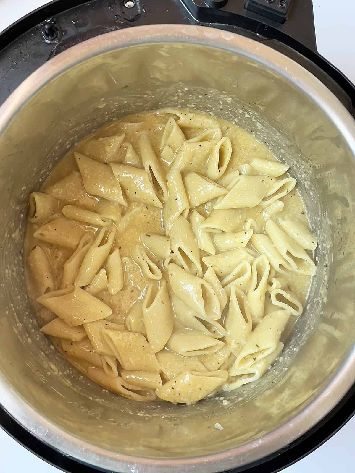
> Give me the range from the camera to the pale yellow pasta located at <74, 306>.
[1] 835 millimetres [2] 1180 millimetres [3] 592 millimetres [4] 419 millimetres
4
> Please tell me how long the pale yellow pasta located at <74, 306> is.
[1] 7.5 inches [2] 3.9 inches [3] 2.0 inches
3
